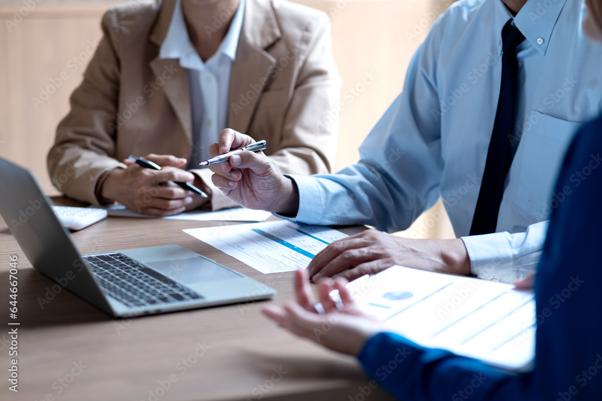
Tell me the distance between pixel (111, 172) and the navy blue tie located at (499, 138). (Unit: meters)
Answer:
0.747 meters.
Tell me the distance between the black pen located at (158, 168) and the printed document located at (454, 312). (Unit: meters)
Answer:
0.745 meters.
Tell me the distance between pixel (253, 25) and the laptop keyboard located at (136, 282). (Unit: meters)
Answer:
0.914 meters.
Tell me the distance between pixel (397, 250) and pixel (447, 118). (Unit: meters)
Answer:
0.432 meters.
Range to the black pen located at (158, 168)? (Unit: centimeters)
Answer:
162.5 centimeters.
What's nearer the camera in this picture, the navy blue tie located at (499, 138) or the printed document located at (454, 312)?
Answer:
The printed document.
